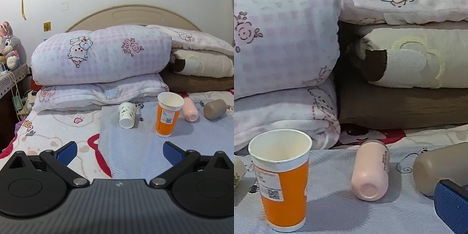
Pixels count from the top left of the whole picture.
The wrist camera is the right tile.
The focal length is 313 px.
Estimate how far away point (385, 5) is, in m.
0.682
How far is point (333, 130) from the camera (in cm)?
65.3
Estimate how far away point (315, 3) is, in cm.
57.2
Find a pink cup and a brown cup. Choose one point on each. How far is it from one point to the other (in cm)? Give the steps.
Pink cup: at (371, 171), depth ≈ 49.0 cm
Brown cup: at (448, 168), depth ≈ 47.3 cm
Difference across the image ≈ 12.5 cm
Depth difference = 49.0 - 47.3 = 1.7 cm
Distance = √(difference across the image² + depth difference²) = √(12.5² + 1.7²) = 12.6 cm
